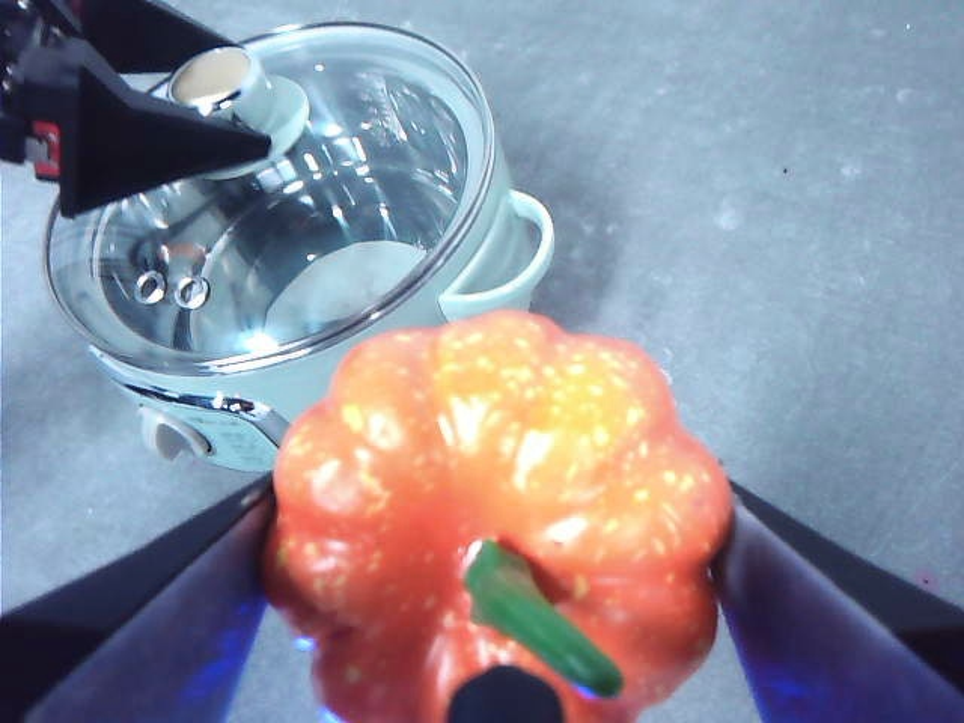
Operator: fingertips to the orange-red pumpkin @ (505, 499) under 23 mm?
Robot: No.
